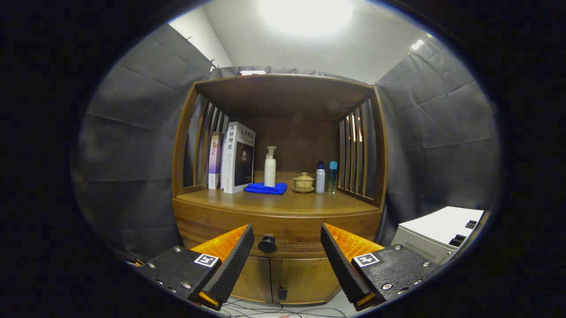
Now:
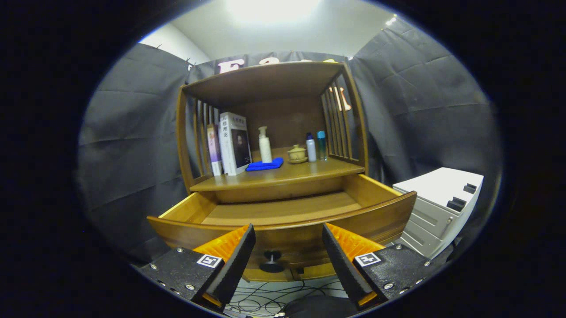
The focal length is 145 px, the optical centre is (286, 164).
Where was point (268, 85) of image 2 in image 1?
[289, 100]
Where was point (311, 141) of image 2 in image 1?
[322, 171]
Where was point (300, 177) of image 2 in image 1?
[303, 209]
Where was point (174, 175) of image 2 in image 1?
[168, 175]
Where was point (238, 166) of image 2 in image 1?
[236, 184]
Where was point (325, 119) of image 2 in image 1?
[340, 148]
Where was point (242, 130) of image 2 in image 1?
[249, 145]
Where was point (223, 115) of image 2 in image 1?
[231, 125]
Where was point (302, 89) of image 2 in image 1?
[322, 111]
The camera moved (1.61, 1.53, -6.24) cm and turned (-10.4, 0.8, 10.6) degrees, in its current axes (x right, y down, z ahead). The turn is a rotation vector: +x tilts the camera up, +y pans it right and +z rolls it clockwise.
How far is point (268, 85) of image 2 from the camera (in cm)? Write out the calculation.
Match in image 1: (289, 100)
Lens distortion: too large to triangulate
Estimated depth ≈ 46.7 cm
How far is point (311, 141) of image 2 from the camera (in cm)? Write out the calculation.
Match in image 1: (322, 171)
Lens distortion: small
Corrected for the turn = (322, 171) rotated by (10.4, -0.8, -10.6) degrees = (319, 138)
Parallax in x = 319 - 311 = 8 px, too small to triangulate
Estimated depth ≈ 58.2 cm
